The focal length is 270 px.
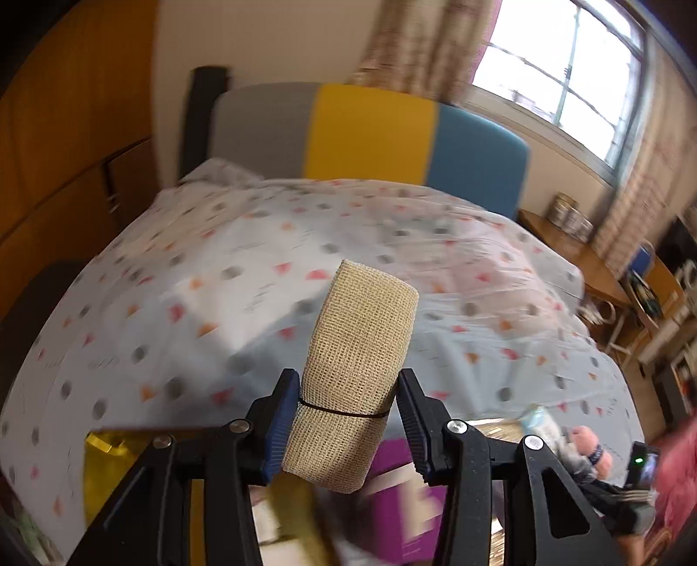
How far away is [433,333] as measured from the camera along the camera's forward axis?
0.42 meters

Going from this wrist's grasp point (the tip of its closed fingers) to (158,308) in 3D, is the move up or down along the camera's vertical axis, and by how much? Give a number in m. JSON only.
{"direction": "up", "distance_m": 0.028}

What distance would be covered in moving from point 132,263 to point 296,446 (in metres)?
0.58

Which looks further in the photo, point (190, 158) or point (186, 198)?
point (190, 158)

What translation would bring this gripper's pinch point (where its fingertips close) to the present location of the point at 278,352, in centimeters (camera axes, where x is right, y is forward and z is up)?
(-9.5, 23.4, -3.4)

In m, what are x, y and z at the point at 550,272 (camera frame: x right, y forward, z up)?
(0.614, 0.630, 0.095)

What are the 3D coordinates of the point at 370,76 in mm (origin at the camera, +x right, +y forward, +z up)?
(89, 719, 836)

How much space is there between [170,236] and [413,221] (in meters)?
0.62

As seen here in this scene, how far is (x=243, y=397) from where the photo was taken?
0.30m

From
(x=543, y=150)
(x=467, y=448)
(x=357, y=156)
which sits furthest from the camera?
(x=543, y=150)

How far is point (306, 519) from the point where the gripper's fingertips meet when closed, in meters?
0.22

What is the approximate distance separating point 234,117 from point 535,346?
41.88 inches

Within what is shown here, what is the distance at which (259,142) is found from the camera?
28.72 inches

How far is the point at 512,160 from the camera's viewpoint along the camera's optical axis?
695 millimetres

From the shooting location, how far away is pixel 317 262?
1.608ft

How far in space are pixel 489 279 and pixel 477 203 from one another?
1.359 ft

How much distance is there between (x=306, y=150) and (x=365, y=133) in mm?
192

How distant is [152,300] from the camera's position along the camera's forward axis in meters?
0.37

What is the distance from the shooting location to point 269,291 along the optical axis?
1.402 feet

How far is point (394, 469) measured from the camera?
165 millimetres

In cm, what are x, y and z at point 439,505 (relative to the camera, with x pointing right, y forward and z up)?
(6.5, 14.0, -14.1)

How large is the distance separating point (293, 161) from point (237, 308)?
590 mm

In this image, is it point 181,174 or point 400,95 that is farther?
point 181,174

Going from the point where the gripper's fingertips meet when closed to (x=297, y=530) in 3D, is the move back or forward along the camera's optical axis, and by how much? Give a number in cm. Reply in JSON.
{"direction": "forward", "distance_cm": 7.3}

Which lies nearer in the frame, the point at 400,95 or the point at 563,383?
the point at 563,383

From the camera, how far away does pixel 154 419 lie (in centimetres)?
25.6

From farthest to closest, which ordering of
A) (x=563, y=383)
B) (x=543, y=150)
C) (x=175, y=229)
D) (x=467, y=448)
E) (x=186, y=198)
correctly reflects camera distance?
(x=543, y=150) > (x=186, y=198) > (x=175, y=229) > (x=563, y=383) > (x=467, y=448)
